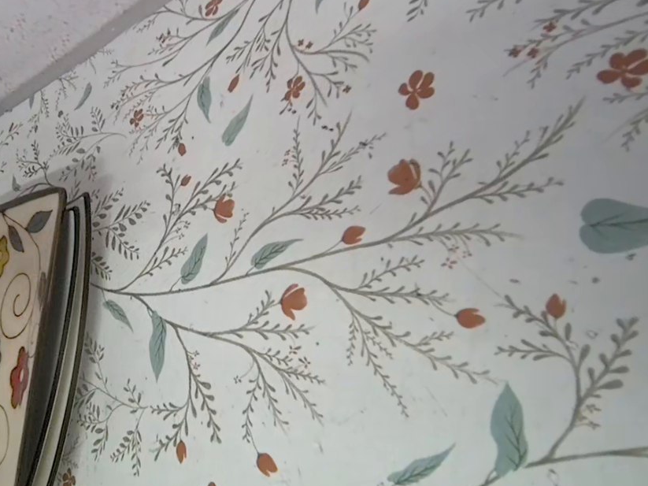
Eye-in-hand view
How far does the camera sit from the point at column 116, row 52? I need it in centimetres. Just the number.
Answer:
41.9
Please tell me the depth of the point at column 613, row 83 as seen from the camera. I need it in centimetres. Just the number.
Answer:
22.9
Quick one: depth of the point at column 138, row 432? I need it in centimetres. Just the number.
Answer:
30.0
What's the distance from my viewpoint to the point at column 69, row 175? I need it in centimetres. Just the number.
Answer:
41.6
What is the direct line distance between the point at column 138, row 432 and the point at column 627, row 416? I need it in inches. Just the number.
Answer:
9.1
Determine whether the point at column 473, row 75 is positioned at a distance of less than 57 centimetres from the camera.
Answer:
yes
